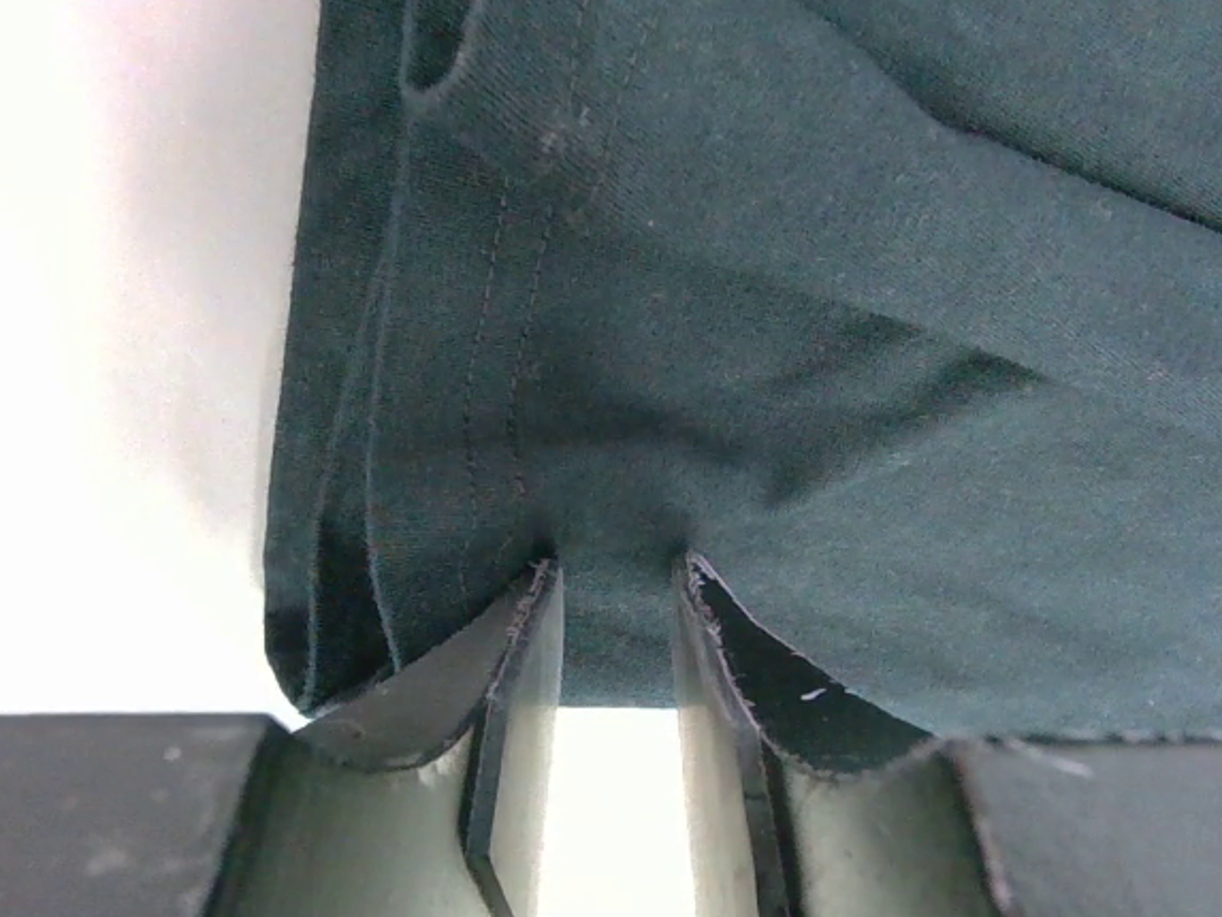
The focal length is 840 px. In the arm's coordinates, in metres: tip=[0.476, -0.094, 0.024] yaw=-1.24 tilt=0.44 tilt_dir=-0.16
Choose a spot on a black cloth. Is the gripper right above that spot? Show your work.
Black cloth: pixel (841, 276)
Going straight down, the gripper lands at: (613, 575)
Error right in the image ~ 0.032 m
Error up in the image ~ 0.054 m
Image right, in the arm's axes = (cos(yaw), sin(yaw)) = (cos(-1.24), sin(-1.24)) = (0.325, -0.946)
Image up, in the arm's axes = (-sin(yaw), cos(yaw)) = (0.946, 0.325)
Move = error right * image right + error up * image up = 0.032 * (0.325, -0.946) + 0.054 * (0.946, 0.325) = (0.061, -0.013) m
Target = tip + move = (0.476, -0.094) + (0.061, -0.013) = (0.537, -0.107) m
Length of the move = sqrt(0.061**2 + (-0.013)**2) = 0.062 m
Lined up (within 0.02 m)? 0.062 >= 0.02, so no
